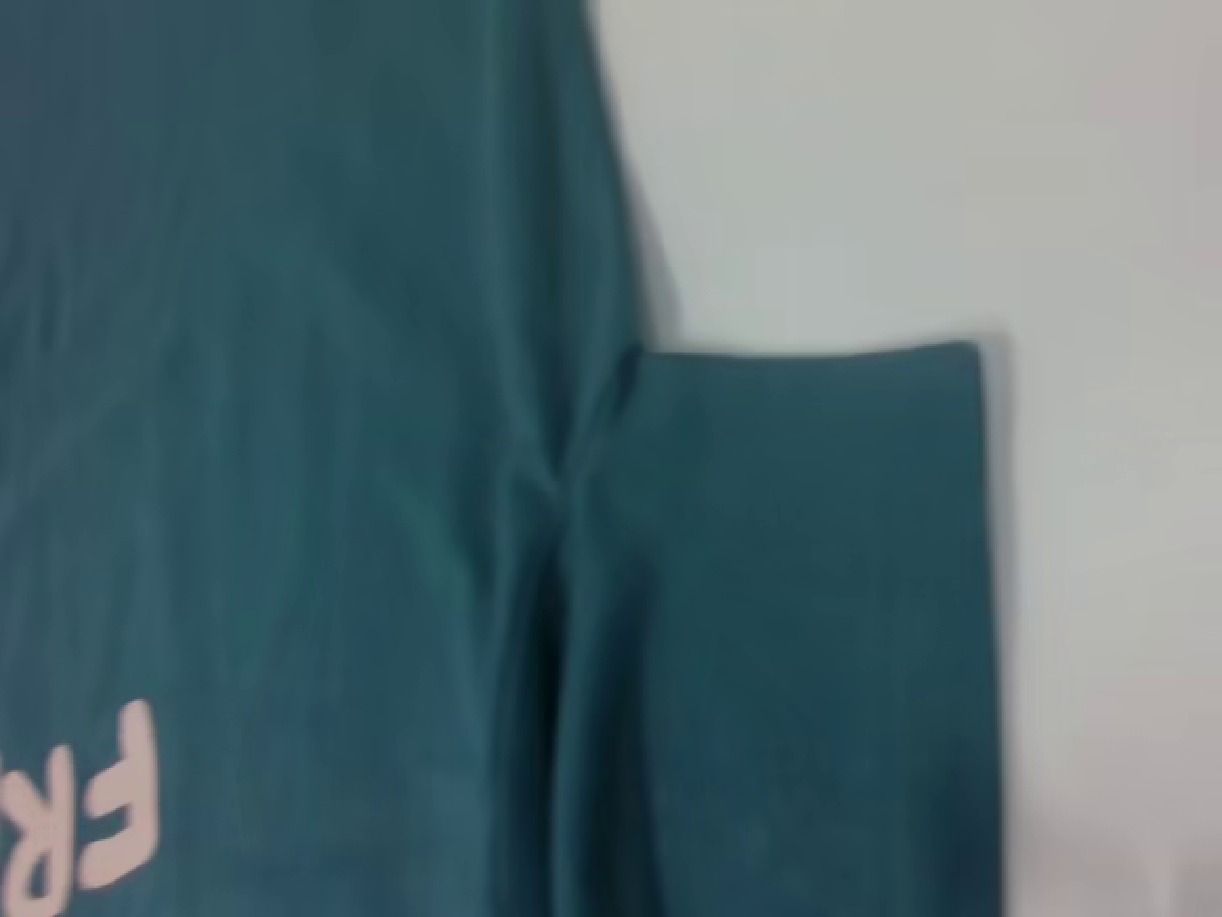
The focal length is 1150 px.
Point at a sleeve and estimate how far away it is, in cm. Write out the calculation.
Pixel: (778, 715)
Edges: (566, 630), (991, 630)
Size in pixels = 991 - 566 = 425 px
Actual size ~ 9.4 cm
Distance from the camera = focal length * actual size / size in pixels = 1150 * 9.4 / 425 = 25.4 cm
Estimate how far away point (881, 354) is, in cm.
24.2
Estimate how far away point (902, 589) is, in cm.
22.7
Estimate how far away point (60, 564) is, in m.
0.376
